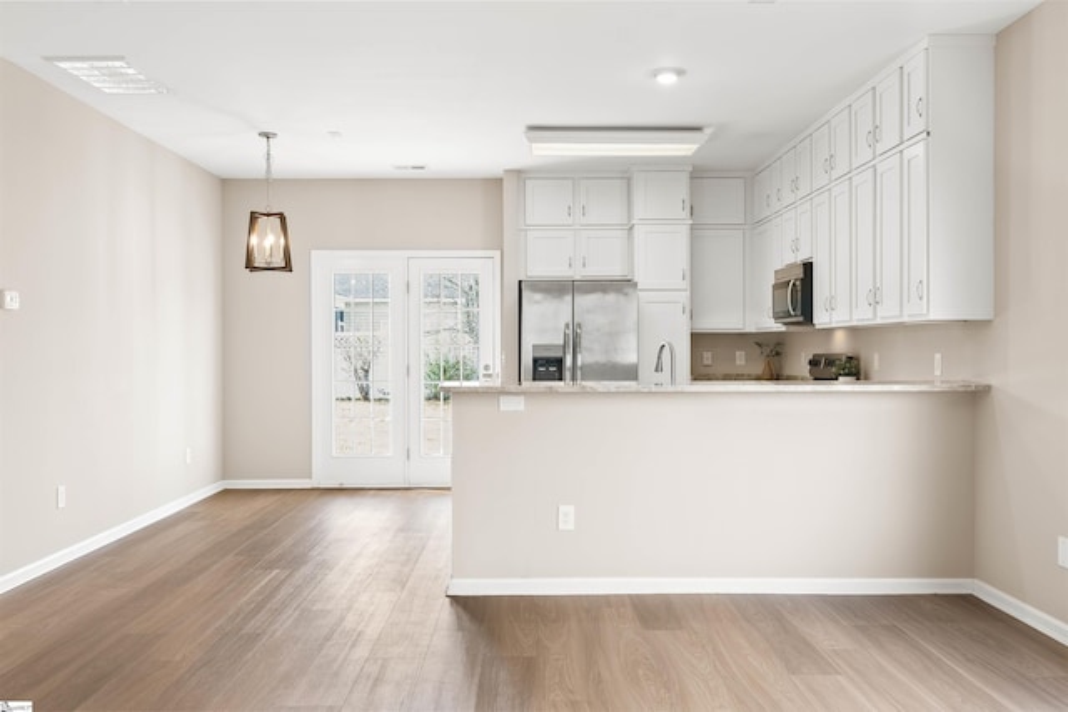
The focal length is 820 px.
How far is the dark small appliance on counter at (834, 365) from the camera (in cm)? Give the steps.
Opposite edges: (808, 366), (860, 366)
Real span ≈ 37.5 cm
Span in the image = 860 − 808 = 52 px
Distance = focal length × real span ÷ span in the image = 820 × 37.5 ÷ 52 = 591.3 cm
